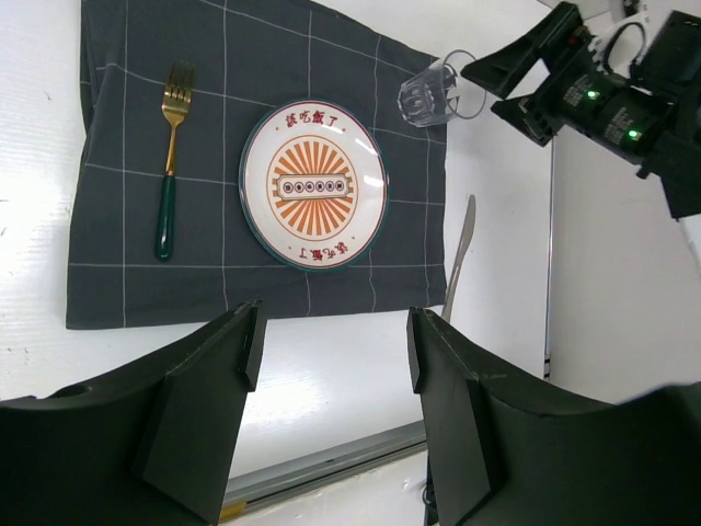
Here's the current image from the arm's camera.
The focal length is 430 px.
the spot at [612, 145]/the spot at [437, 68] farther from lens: The spot at [437, 68]
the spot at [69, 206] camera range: 38 cm
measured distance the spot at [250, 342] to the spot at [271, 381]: 38 cm
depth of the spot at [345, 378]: 56 cm
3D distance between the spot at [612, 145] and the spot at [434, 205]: 26 cm
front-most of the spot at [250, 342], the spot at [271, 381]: The spot at [250, 342]
